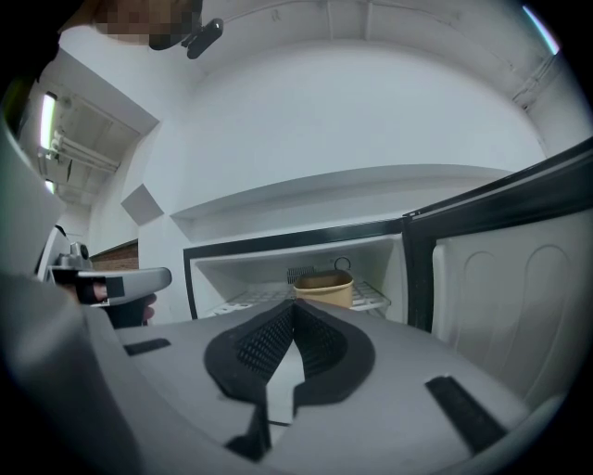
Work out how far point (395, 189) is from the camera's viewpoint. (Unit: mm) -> Point (395, 189) sits about 601 mm away.
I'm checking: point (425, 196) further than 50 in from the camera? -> no
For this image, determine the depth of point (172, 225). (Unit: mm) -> Depth: 648 mm.
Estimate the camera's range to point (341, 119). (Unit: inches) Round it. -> Somewhere near 20 in.
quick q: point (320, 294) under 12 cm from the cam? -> no
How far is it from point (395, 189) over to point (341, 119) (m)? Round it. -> Looks like 0.42 m.
